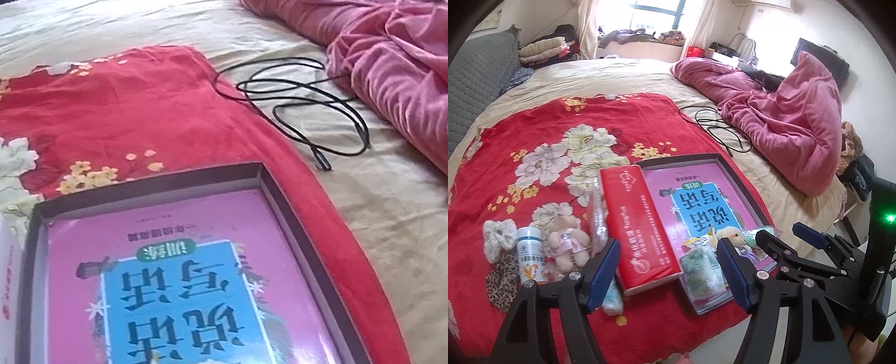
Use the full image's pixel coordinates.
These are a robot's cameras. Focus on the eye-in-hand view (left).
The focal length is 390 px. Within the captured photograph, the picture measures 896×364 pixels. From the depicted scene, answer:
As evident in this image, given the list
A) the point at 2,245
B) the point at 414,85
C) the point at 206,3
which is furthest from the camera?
the point at 206,3

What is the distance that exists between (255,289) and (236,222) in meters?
0.08

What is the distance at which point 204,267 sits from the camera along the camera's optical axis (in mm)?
316

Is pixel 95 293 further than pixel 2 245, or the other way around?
pixel 95 293

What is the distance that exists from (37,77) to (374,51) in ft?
1.83

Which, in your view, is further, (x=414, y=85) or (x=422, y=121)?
(x=414, y=85)

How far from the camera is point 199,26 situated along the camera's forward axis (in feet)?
2.95

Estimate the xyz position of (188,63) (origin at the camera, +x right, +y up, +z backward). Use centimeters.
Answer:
(-5.8, 21.1, -66.2)

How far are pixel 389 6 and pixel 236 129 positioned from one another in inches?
15.45

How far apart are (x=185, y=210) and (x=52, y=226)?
12.7cm

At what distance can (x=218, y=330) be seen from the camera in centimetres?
26.9

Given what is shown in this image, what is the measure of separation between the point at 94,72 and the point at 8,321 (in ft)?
1.65

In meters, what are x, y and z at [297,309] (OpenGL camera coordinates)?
(0.058, -0.096, -0.284)

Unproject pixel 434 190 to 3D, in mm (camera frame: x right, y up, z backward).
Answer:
(253, 3, -424)

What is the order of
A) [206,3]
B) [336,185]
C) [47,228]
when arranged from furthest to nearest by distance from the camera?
[206,3]
[336,185]
[47,228]

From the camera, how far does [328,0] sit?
2.518ft

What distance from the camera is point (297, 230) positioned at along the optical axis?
1.052ft

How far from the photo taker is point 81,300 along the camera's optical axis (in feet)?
0.94

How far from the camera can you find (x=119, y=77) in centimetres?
61.4

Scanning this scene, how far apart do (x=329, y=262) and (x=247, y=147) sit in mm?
195

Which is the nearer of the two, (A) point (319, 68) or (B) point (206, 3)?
(A) point (319, 68)

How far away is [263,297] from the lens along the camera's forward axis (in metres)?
0.29

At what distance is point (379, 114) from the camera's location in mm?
556
